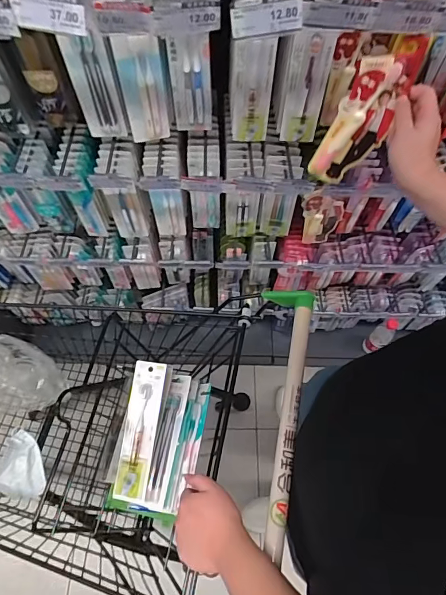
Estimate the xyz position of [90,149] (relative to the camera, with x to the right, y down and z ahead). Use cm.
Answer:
(-27.1, -30.2, 83.1)

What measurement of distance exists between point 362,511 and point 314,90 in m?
0.605

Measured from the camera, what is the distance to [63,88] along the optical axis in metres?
0.684

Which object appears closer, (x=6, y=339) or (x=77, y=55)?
(x=77, y=55)

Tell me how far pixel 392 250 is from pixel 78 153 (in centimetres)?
78.3

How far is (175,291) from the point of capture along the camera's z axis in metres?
1.245

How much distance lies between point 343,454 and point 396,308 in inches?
35.47

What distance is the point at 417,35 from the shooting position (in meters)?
0.524

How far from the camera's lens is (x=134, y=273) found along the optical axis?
3.699 ft

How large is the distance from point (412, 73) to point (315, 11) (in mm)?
172

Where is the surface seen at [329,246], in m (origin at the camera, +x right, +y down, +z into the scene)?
(0.270, -0.130, 1.031)

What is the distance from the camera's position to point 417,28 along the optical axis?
0.512 m

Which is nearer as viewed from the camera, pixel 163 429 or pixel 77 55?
pixel 77 55

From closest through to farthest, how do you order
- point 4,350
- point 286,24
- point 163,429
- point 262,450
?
point 286,24
point 163,429
point 4,350
point 262,450

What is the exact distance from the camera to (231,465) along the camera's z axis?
4.452 feet

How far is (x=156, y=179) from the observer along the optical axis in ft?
2.356

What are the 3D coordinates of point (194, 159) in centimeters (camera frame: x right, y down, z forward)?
(-5.6, -26.9, 79.0)

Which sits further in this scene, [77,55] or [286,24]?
[77,55]

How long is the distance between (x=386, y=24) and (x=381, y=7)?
0.087ft

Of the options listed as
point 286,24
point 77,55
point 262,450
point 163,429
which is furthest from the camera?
point 262,450

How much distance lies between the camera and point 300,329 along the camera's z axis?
0.644m

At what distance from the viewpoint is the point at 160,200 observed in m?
0.887

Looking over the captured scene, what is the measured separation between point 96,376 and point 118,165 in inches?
22.98
